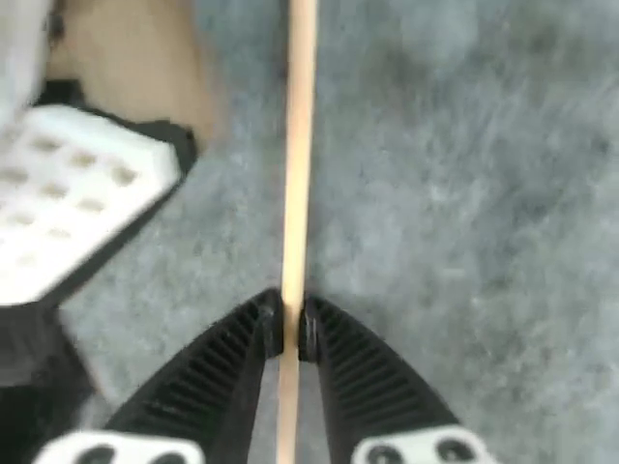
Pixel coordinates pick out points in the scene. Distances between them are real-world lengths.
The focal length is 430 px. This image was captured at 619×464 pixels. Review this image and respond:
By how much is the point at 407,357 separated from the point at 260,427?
0.06 m

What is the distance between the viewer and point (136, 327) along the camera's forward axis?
0.14 m

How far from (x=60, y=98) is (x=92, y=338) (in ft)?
0.25

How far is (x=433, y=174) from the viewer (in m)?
0.12

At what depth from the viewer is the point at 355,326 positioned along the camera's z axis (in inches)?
4.46

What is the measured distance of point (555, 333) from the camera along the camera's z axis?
5.40 inches

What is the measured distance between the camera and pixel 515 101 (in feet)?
0.37

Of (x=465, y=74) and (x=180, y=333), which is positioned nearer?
(x=465, y=74)

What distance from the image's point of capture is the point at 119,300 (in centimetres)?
13.4

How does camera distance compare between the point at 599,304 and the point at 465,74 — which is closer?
the point at 465,74

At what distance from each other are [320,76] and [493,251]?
7.0cm

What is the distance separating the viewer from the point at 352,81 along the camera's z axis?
0.11 m

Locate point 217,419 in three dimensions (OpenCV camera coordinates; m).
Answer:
(-0.020, 0.036, 0.085)

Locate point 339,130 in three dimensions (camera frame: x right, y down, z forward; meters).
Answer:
(0.005, -0.027, 0.114)

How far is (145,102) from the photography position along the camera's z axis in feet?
0.35

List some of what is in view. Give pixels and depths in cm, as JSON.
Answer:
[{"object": "single chopstick", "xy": [298, 145], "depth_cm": 11.2}]

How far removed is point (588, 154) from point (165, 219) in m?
0.12

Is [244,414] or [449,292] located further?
[449,292]
